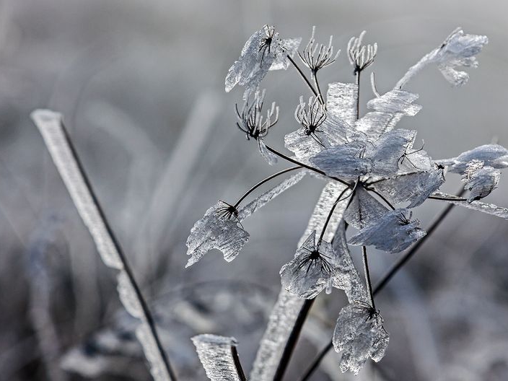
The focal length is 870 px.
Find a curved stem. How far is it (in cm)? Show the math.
Pixel: (307, 166)
Opposite edges: (266, 147), (351, 185)
Size in pixels = √((351 - 266)² + (185 - 147)²) = 93 px
Physical size ≈ 2.6 cm
Depth = focal length × physical size / size in pixels = 870 × 2.6 / 93 = 24.3 cm
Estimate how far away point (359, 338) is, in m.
0.24
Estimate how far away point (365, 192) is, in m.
0.24
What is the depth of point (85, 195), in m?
0.30
